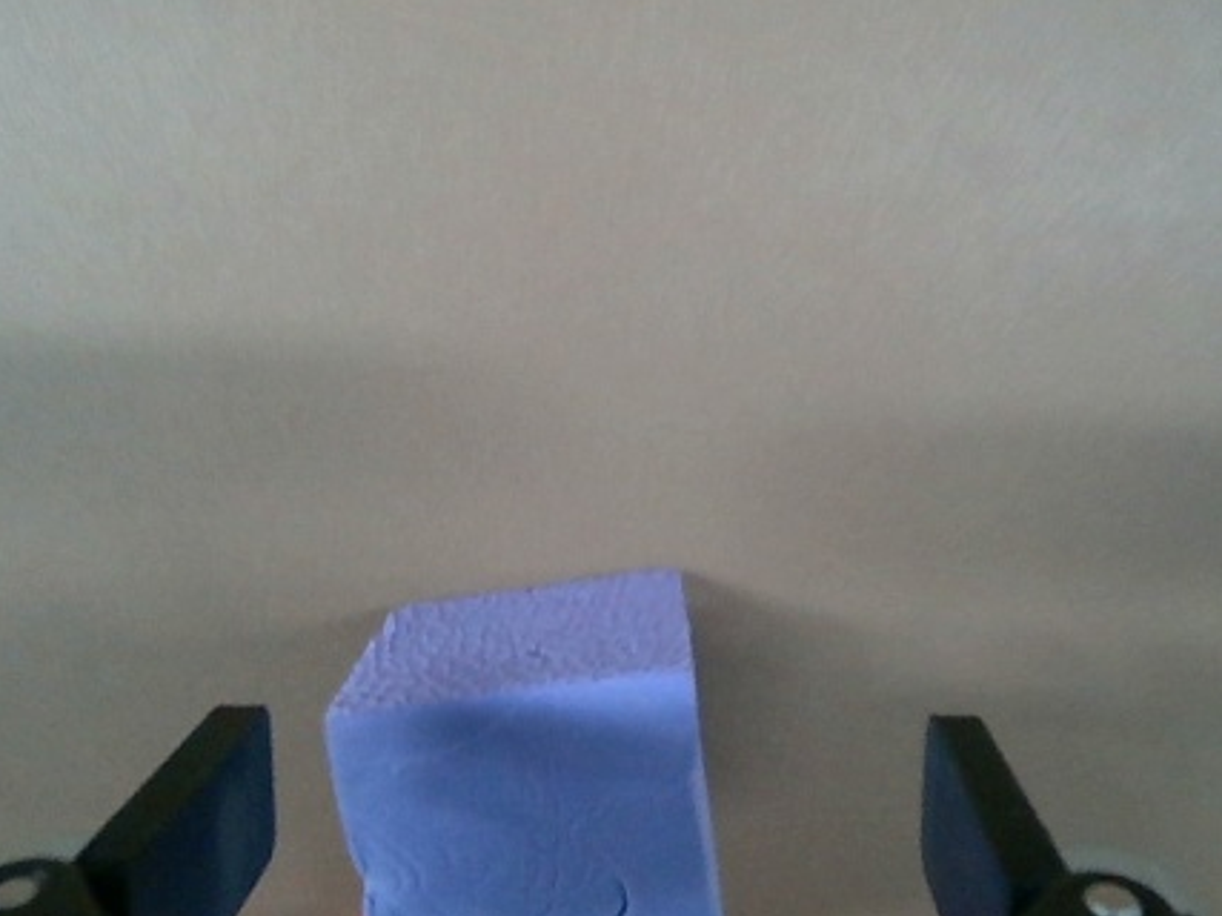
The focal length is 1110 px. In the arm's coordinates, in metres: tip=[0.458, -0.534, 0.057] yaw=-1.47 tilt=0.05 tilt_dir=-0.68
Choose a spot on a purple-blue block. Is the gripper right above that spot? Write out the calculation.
Purple-blue block: pixel (519, 768)
Going straight down, the gripper lands at: (601, 760)
Gap right in the picture ≈ -0.012 m
Gap up in the picture ≈ -0.001 m
Picture right, in the arm's axes = (cos(yaw), sin(yaw)) = (cos(-1.47), sin(-1.47)) = (0.101, -0.995)
Picture up, in the arm's axes = (-sin(yaw), cos(yaw)) = (0.995, 0.101)
Move = gap right · picture right + gap up · picture up = -0.012 · (0.101, -0.995) + (-0.001) · (0.995, 0.101) = (-0.002, 0.012) m
New position = tip + move = (0.458, -0.534) + (-0.002, 0.012) = (0.456, -0.522) m
Length of the move = √((-0.002)² + 0.012²) = 0.012 m
Lined up (within 0.02 m)? 0.012 < 0.02, so yes
